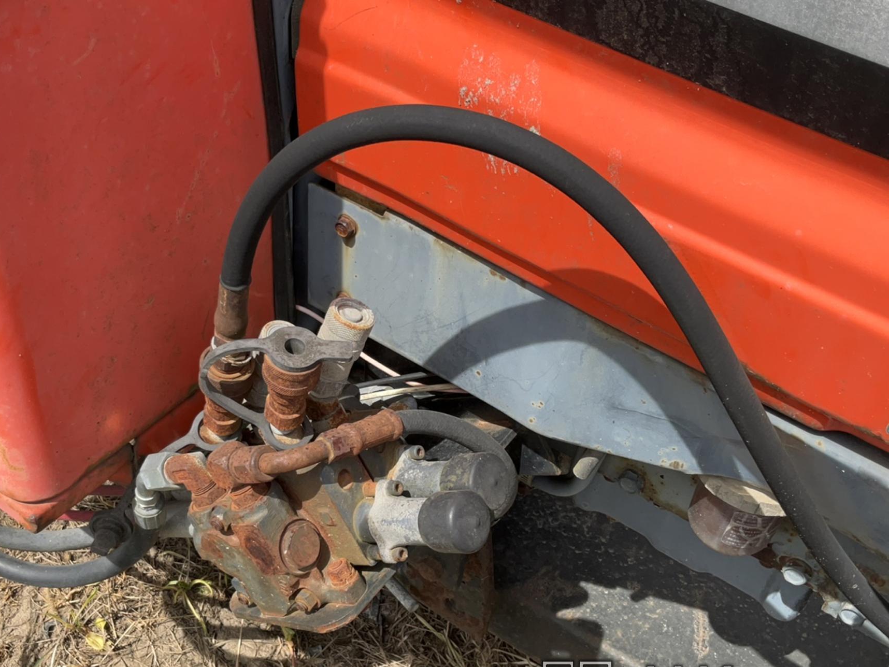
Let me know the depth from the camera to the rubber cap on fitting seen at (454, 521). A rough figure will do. 116 cm, roughly.
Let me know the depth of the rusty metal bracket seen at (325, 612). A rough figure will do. 131 cm, roughly.
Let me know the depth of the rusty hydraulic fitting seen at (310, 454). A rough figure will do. 121 cm, roughly.
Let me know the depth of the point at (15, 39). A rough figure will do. 109 cm, roughly.
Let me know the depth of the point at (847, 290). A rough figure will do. 108 cm, roughly.
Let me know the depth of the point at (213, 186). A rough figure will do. 129 cm, roughly.
